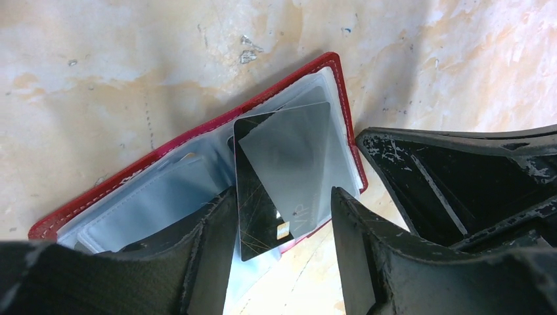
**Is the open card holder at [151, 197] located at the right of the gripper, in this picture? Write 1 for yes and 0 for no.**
0

